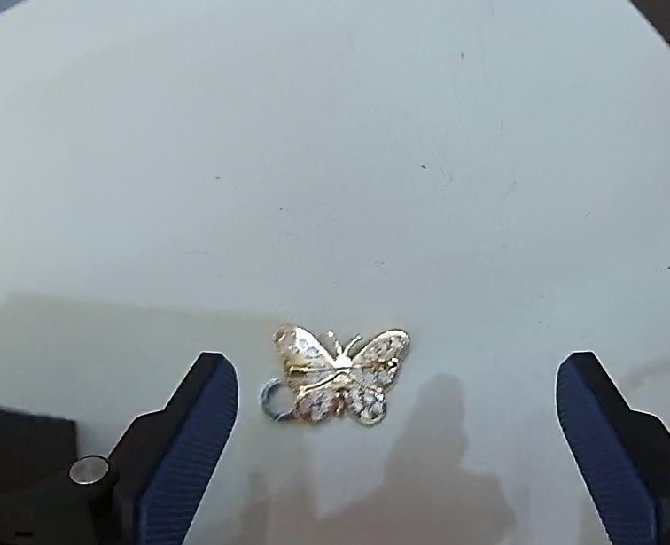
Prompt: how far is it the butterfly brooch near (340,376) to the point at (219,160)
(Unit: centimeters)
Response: 8.4 centimetres

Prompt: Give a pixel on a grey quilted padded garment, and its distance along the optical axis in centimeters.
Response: no grey quilted padded garment in view

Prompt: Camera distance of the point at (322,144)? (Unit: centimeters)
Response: 18.9 centimetres

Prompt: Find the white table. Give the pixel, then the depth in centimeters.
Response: (299,130), 19.0 centimetres

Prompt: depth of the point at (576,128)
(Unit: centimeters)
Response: 19.5 centimetres

